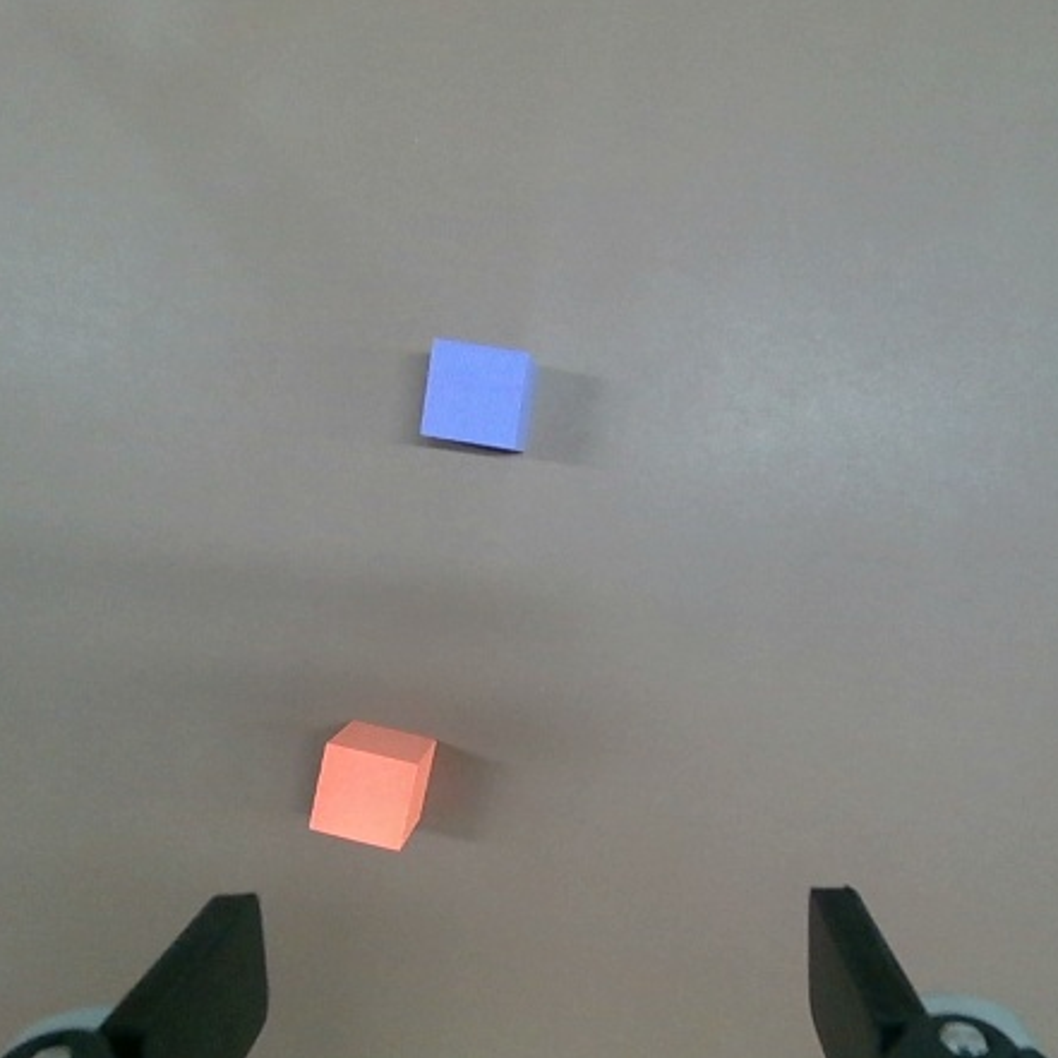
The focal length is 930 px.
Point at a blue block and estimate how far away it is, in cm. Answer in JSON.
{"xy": [478, 404], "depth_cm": 56.9}
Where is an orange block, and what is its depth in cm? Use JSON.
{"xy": [377, 768], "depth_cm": 59.9}
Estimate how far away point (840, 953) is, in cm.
12.8
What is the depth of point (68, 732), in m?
0.666
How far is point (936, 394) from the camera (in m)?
0.612
